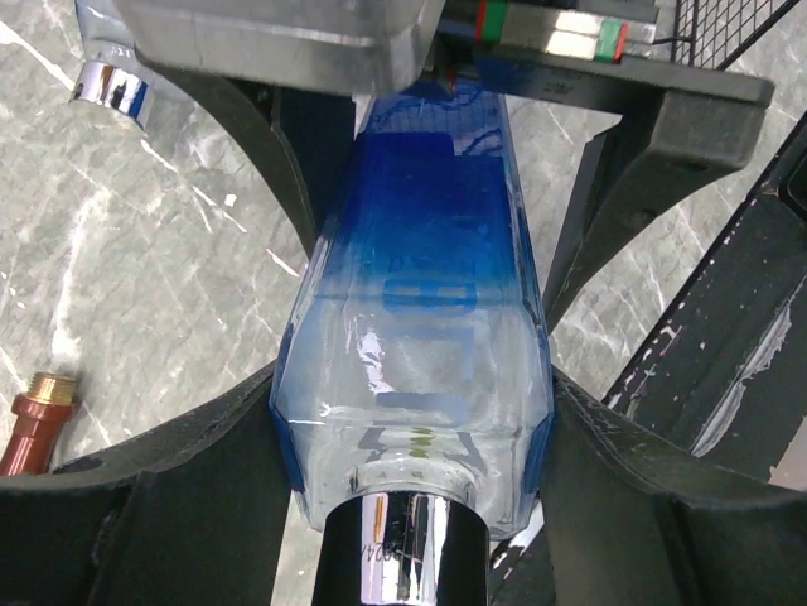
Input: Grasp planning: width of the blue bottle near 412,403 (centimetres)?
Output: 5.8 centimetres
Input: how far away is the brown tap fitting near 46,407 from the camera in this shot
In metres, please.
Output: 0.269 metres
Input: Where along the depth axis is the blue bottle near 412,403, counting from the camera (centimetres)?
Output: 11.2 centimetres
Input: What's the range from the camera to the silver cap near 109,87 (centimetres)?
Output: 25.8 centimetres
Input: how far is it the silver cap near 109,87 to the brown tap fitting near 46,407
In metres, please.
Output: 0.160 metres
